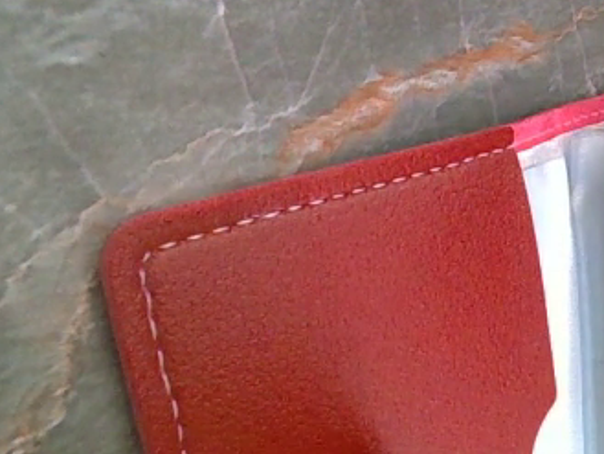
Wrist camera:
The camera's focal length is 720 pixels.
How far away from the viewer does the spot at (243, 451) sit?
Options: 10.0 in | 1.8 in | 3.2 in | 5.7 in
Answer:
3.2 in
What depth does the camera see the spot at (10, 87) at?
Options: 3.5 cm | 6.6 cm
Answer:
6.6 cm
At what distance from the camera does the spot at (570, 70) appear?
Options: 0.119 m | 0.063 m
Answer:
0.119 m
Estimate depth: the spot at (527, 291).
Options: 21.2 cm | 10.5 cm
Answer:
10.5 cm
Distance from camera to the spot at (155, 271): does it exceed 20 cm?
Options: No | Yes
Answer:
No
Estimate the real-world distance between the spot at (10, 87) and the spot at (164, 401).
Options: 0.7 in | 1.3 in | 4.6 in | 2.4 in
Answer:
1.3 in
